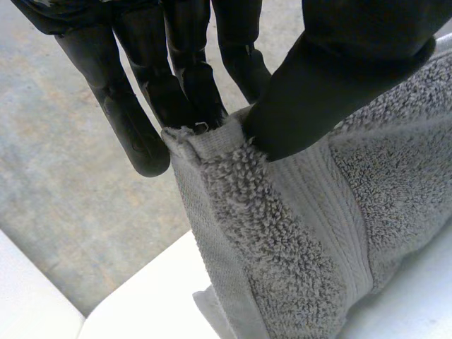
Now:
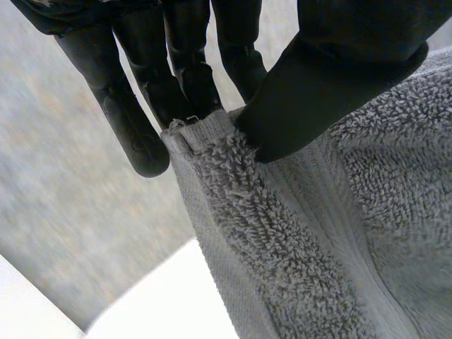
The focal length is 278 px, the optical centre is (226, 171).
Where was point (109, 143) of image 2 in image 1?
[110, 133]
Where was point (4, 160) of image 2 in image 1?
[13, 149]
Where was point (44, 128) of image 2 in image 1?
[49, 119]
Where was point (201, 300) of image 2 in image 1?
[194, 279]
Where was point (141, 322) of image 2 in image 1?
[137, 303]
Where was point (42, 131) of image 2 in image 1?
[48, 121]
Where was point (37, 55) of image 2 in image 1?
[43, 51]
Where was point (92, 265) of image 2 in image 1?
[94, 251]
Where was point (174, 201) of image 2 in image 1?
[174, 190]
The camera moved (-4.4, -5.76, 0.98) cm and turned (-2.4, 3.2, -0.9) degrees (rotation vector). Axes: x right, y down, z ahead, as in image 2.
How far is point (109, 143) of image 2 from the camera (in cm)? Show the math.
Same point in image 1: (110, 133)
Lens distortion: small
With the camera's turn undone = (110, 133) rotated by (2.4, -3.2, 0.9) degrees = (91, 118)
Shift in y = 118 − 143 = -25 px
Pixels from centre = 118 − 171 = -53 px
Depth = (focal length × move down − pixels from centre × move ahead) / shift = (278 × (-5.76) − (-53) × 0.98) / (-25) = (-1601.28 − (-51.94)) / (-25) = -1549.34 / (-25) = 62.0 cm
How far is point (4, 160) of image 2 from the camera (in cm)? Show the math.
Same point in image 1: (13, 149)
Lens distortion: small
With the camera's turn undone = (13, 149) rotated by (2.4, -3.2, 0.9) degrees = (-13, 132)
Shift in y = 132 − 160 = -28 px
Pixels from centre = 132 − 171 = -39 px
Depth = (focal length × move down − pixels from centre × move ahead) / shift = (278 × (-5.76) − (-39) × 0.98) / (-28) = (-1601.28 − (-38.22)) / (-28) = -1563.06 / (-28) = 55.8 cm
